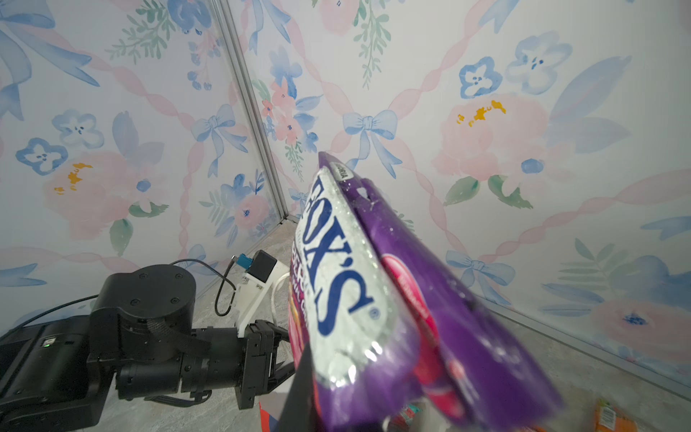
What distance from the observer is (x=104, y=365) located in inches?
8.05

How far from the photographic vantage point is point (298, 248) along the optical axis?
0.337ft

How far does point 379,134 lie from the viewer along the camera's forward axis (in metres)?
0.571

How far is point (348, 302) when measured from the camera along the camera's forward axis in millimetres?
67

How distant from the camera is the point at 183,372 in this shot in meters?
0.234

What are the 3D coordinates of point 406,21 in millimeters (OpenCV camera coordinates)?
(141, -322, 428)

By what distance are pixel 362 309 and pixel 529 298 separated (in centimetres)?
67.4

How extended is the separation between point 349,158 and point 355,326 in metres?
0.627

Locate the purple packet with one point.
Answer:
[467,318]

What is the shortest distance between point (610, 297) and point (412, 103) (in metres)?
0.500

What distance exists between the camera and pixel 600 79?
32.7 cm

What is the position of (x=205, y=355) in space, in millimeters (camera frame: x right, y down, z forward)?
(-123, 132, 247)

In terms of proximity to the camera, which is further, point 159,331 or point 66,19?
point 66,19

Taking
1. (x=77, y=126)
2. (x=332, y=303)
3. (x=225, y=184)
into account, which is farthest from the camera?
(x=225, y=184)

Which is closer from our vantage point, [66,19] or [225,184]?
[66,19]

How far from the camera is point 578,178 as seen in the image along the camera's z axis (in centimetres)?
39.1

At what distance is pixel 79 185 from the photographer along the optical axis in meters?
0.504
